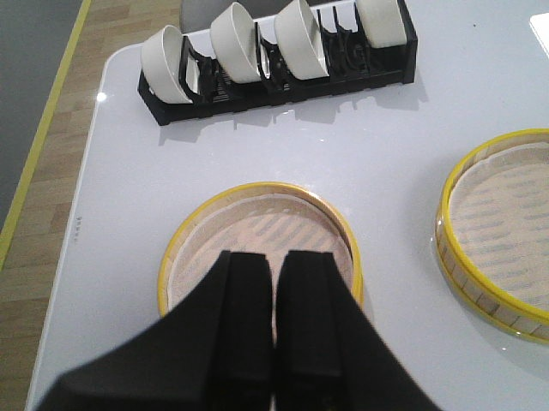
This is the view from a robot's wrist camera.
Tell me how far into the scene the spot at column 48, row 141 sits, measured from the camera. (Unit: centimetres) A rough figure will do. 193 centimetres
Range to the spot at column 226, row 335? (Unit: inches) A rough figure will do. 3 inches
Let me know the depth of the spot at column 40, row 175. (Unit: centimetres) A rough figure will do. 182 centimetres
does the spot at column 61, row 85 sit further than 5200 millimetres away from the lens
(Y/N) N
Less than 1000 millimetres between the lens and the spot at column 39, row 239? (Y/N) N
